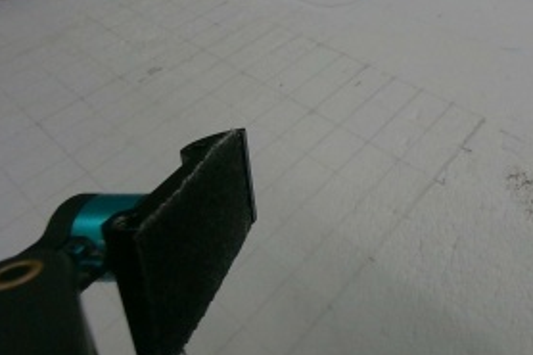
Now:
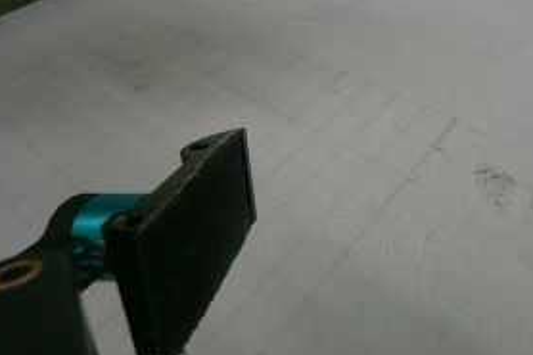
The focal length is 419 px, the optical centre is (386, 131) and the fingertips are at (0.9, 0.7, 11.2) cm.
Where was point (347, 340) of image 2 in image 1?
[372, 351]
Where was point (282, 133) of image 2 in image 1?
[302, 125]
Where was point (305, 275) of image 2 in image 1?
[327, 279]
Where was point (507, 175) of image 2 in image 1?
out of view
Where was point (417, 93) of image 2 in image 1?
[443, 89]
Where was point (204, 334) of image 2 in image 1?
[220, 338]
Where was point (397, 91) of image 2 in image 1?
[423, 86]
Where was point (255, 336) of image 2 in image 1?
[274, 343]
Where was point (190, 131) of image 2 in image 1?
[206, 119]
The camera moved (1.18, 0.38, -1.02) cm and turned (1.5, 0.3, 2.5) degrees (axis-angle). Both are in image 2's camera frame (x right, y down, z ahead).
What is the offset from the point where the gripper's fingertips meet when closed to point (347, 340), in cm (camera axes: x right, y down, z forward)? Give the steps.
In image 1: (372, 351)
Lens distortion: small
Without the rotation = (372, 351) rotated by (-1.5, -0.3, -2.5) degrees = (380, 366)
Shift in x = 380 - 347 = 33 px
Pixels from centre = 380 - 386 = -6 px
Depth = (focal length * move right - pixels from centre * move ahead) / shift = (419 * 1.18 - (-6) * (-1.02)) / 33 = (494.42 - 6.12) / 33 = 488.3 / 33 = 14.8 cm
Right of the camera = (x - centre x) * depth / focal length = (347 - 386) * 14.8 / 419 = -1.4 cm
Down from the camera = (y - centre y) * depth / focal length = (340 - 131) * 14.8 / 419 = 7.4 cm
From the fingertips = (right, down, depth) - fingertips = (-1.4, 7.4, 14.8) - (0.9, 0.7, 11.2) = (-2.3, 6.7, 3.6) cm
Is that point where the fingertips would close? no
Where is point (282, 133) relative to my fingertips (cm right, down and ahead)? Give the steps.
In image 1: (302, 125)
Lens distortion: small
Without the rotation = (302, 125) rotated by (-1.5, -0.3, -2.5) degrees = (300, 140)
Shift in x = 300 - 282 = 18 px
Pixels from centre = 300 - 386 = -86 px
Depth = (focal length * move right - pixels from centre * move ahead) / shift = (419 * 1.18 - (-86) * (-1.02)) / 18 = (494.42 - 87.72) / 18 = 406.7 / 18 = 22.6 cm
Right of the camera = (x - centre x) * depth / focal length = (282 - 386) * 22.6 / 419 = -5.6 cm
Down from the camera = (y - centre y) * depth / focal length = (133 - 131) * 22.6 / 419 = 0.1 cm
From the fingertips = (right, down, depth) - fingertips = (-5.6, 0.1, 22.6) - (0.9, 0.7, 11.2) = (-6.5, -0.6, 11.4) cm
Is that point where the fingertips would close? no
